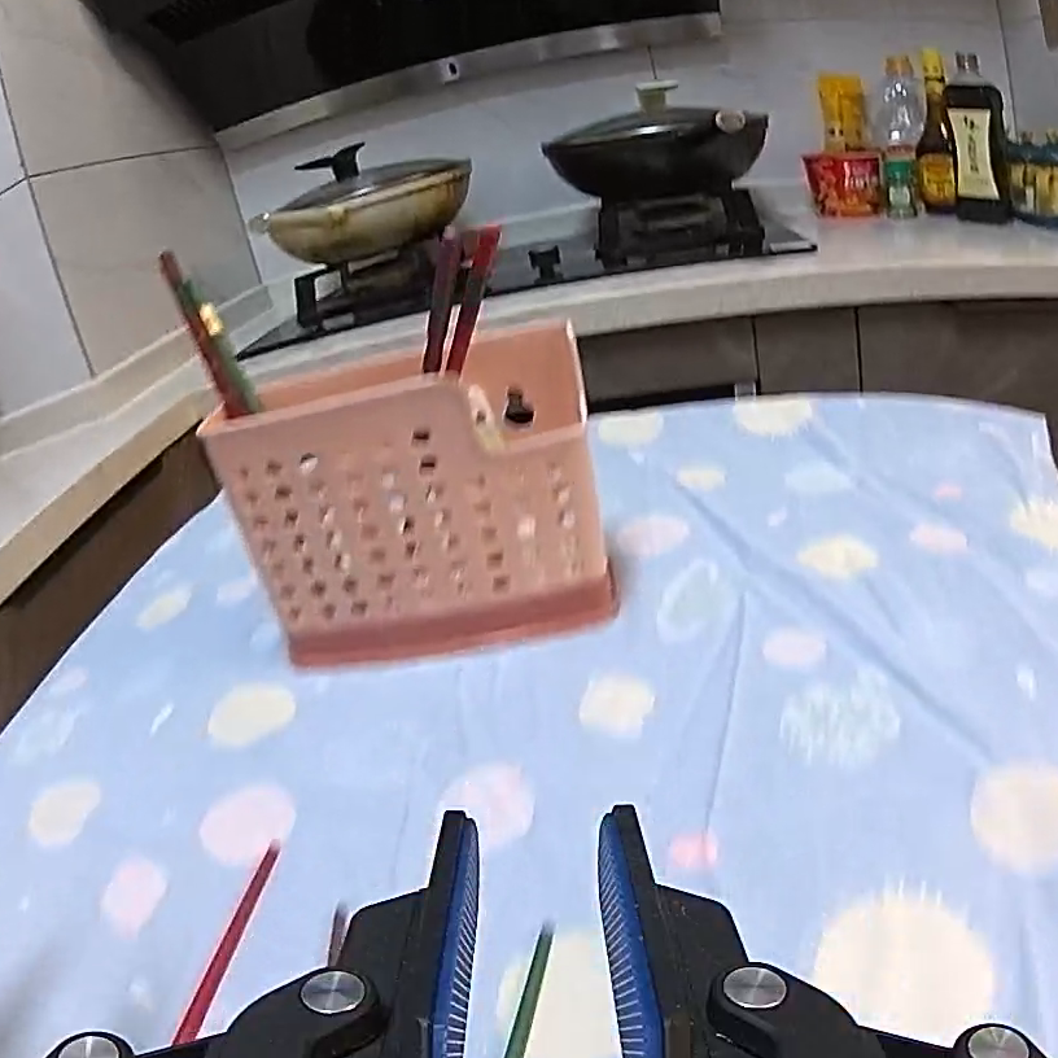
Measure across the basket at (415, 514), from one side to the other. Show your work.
Real size ~ 16.0 cm
Edge pixels: (380, 355), (438, 653)
Size in the image = sqrt((438 - 380)**2 + (653 - 355)**2) = 304 px
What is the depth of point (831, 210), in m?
1.071
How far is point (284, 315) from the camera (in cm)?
124.2
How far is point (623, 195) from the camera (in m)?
0.974
